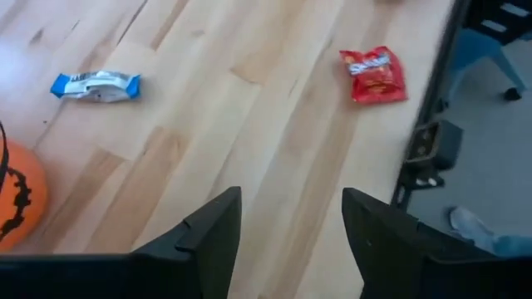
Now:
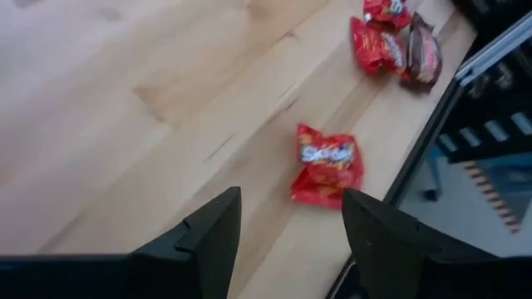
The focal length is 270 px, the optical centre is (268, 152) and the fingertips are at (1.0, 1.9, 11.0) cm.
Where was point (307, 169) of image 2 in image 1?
[357, 79]
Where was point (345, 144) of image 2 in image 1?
[381, 53]
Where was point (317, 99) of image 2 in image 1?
[348, 30]
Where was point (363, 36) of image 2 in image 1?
out of view
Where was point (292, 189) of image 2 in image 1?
[352, 96]
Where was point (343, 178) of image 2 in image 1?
[388, 76]
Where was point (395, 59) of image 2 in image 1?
out of view
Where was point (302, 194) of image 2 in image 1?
[360, 97]
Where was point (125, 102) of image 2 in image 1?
[226, 81]
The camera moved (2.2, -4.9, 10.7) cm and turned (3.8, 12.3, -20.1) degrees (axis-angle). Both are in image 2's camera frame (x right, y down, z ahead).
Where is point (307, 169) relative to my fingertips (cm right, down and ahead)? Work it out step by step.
Same point in image 1: (357, 79)
Lens distortion: small
Corrected for the turn = (357, 79) rotated by (-3.8, -12.3, 20.1) degrees = (312, 124)
Disparity in y = 124 − 169 = -45 px
Pixels from centre = 124 − 152 = -28 px
Depth = (focal length × move down − pixels from centre × move ahead) / disparity = (270 × (-4.9) − (-28) × 10.7) / (-45) = (-1323 − (-299.6)) / (-45) = -1023.4 / (-45) = 22.7 cm
Right of the camera = (x − centre x) × depth / focal length = (307 − 268) × 22.7 / 270 = 3.3 cm
Down from the camera = (y − centre y) × depth / focal length = (169 − 152) × 22.7 / 270 = 1.4 cm
Offset = (right, down, depth) − fingertips = (3.3, 1.4, 22.7) − (1.0, 1.9, 11.0) = (2.3, -0.5, 11.7) cm
Would the fingertips close on that exact spot? no
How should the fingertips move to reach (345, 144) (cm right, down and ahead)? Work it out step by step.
Same point in image 1: (381, 53)
Lens distortion: small
Corrected for the turn = (381, 53) rotated by (-3.8, -12.3, 20.1) degrees = (339, 110)
Disparity in y = 110 − 144 = -34 px
Pixels from centre = 110 − 152 = -42 px
Depth = (focal length × move down − pixels from centre × move ahead) / disparity = (270 × (-4.9) − (-42) × 10.7) / (-34) = (-1323 − (-449.4)) / (-34) = -873.6 / (-34) = 25.7 cm
Right of the camera = (x − centre x) × depth / focal length = (345 − 268) × 25.7 / 270 = 7.3 cm
Down from the camera = (y − centre y) × depth / focal length = (144 − 152) × 25.7 / 270 = -0.8 cm
Offset = (right, down, depth) − fingertips = (7.3, -0.8, 25.7) − (1.0, 1.9, 11.0) = (6.3, -2.7, 14.7) cm
Would the fingertips close on that exact spot? no
